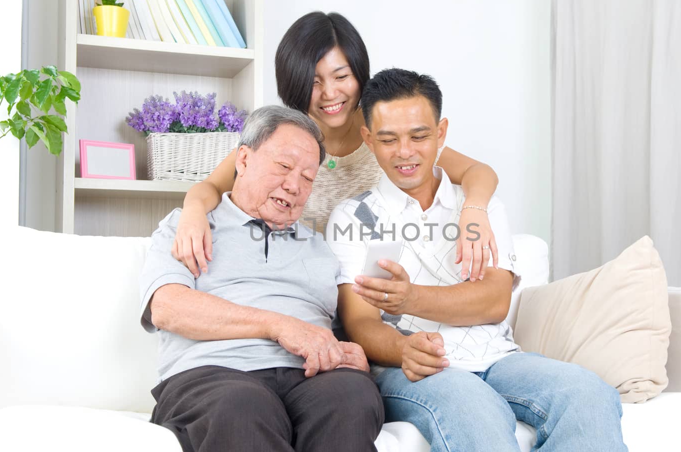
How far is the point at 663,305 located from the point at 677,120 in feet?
3.86

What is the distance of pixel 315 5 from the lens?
10.2 ft

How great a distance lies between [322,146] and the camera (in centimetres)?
170

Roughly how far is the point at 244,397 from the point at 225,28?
1.88 metres

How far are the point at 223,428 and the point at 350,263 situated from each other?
0.60 m

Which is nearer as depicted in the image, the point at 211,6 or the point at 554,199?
the point at 211,6

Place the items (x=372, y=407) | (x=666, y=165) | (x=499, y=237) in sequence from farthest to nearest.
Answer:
(x=666, y=165) > (x=499, y=237) > (x=372, y=407)

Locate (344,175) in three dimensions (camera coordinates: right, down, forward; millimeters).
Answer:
(10, -140, 1982)

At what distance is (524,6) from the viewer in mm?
3402

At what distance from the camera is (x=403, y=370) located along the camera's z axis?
56.7 inches

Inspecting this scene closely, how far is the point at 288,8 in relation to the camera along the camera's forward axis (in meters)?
3.06

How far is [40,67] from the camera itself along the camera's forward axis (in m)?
2.74

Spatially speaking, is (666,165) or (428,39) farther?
(428,39)

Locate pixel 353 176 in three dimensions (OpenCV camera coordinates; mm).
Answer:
(36, -137, 1975)

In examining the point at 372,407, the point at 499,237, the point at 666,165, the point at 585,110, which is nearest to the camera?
the point at 372,407

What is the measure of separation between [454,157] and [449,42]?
1553 mm

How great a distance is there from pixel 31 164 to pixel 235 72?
0.85 meters

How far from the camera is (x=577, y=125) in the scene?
123 inches

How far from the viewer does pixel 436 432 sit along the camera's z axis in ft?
4.11

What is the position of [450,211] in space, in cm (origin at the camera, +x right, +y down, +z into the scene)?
(27, -4, 171)

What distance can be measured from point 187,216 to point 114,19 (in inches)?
54.5

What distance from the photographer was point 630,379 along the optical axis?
1543 mm
